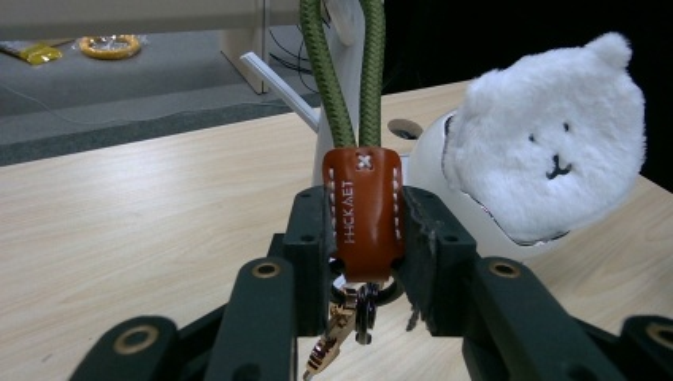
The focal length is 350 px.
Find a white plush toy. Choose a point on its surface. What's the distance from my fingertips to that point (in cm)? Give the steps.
Where the fingertips would meet: at (365, 213), depth: about 11.4 cm
White plush toy: at (540, 138), depth: about 23.5 cm
Forward = object depth - fingertip depth = 23.5 - 11.4 = 12.1 cm
Right of the fingertips: about 13.0 cm
Down from the fingertips: about -4.3 cm
Distance = sqrt(forward^2 + right^2 + down^2) = sqrt(12.1^2 + 13.0^2 + (-4.3)^2) = 18.3 cm
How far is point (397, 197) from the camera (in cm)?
9.3
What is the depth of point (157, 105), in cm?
156.9
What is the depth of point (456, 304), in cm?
7.6
